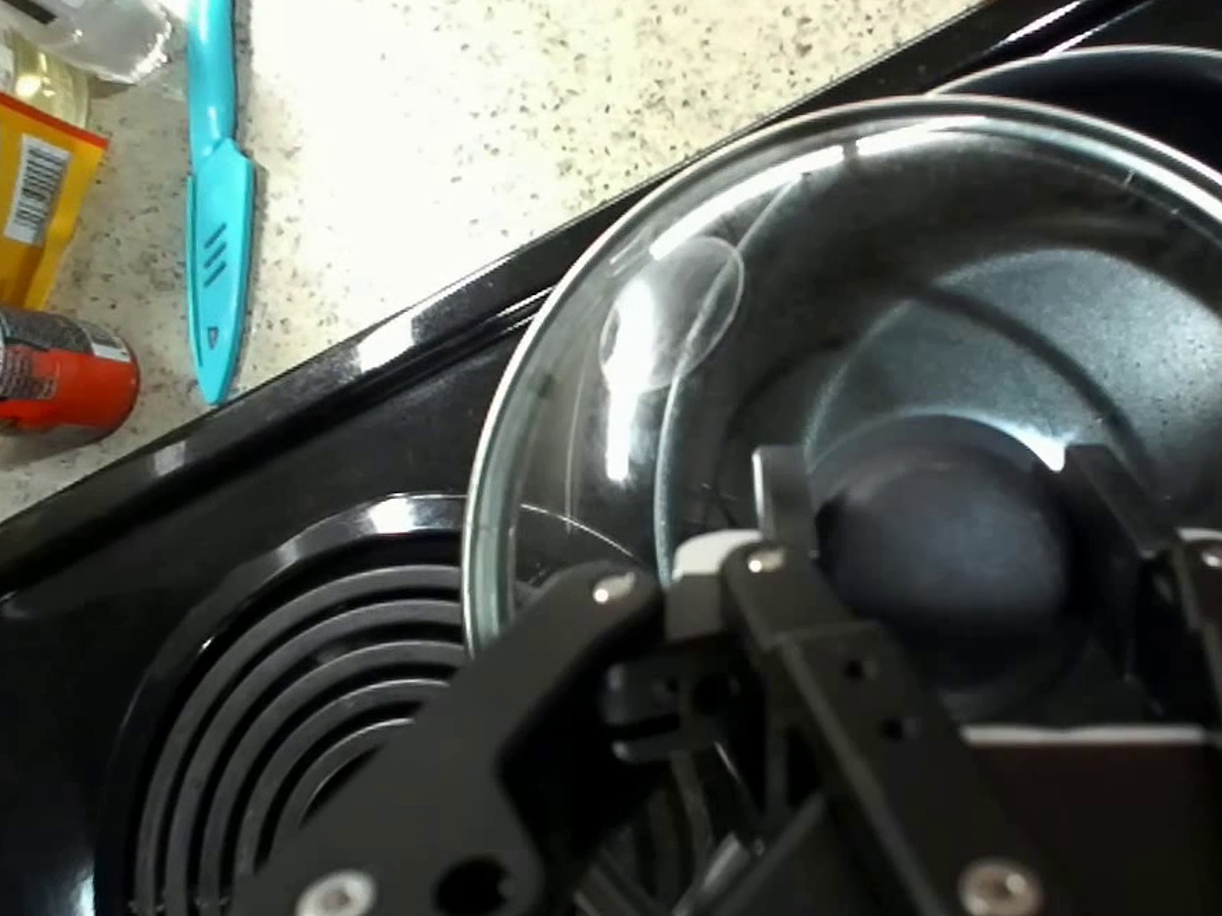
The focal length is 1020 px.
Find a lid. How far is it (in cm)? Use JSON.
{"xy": [944, 280], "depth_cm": 20.0}
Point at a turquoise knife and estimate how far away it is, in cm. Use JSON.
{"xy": [223, 179], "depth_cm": 40.9}
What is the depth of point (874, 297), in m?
0.202
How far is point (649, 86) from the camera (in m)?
0.392
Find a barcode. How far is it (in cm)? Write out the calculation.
Position in the image: (45, 162)
Edge pixels: (27, 242), (47, 144)
Span in the image = √((47 - 27)² + (242 - 144)²) = 100 px
Actual span ≈ 4.0 cm
Distance = focal length × actual span / span in the image = 1020 × 4.0 / 100 = 40.8 cm
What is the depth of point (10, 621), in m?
0.365
